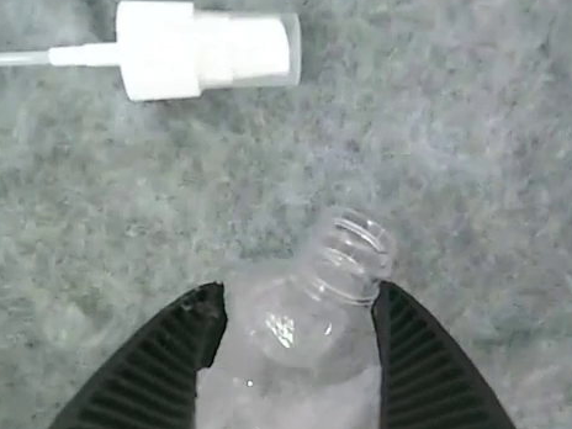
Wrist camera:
Q1. Let me know the depth of the spot at pixel (531, 3).
A1. Around 15.1 cm.

Q2. Need depth of the spot at pixel (539, 418) from the camera.
A2. Around 19.4 cm.

Q3. Need depth of the spot at pixel (63, 208) from the camera.
A3. Around 16.6 cm.

Q4. What distance is there between the spot at pixel (534, 398) and the spot at pixel (63, 208)?
A4. Around 16.7 cm.

